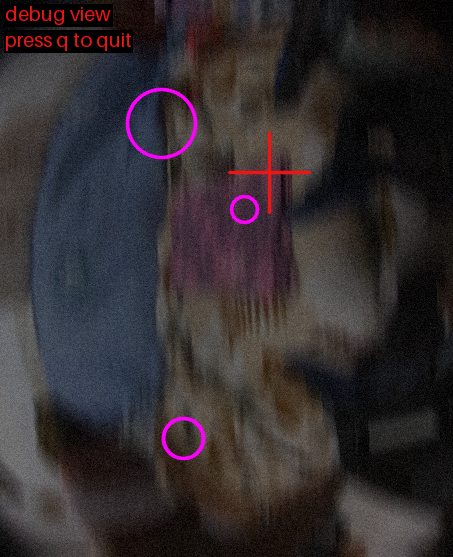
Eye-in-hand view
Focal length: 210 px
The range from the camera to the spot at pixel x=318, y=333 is 279 millimeters.
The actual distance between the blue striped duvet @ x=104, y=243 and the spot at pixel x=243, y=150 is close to 438 millimeters.
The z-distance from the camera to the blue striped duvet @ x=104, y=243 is 521 millimeters.
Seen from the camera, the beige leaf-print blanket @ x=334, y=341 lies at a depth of 265 millimeters.
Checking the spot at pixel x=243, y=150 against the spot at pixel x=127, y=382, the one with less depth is the spot at pixel x=243, y=150.
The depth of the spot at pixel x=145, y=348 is 585 millimeters.
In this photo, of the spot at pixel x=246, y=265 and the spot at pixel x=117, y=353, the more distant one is the spot at pixel x=117, y=353.
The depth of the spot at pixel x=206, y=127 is 426 millimeters.
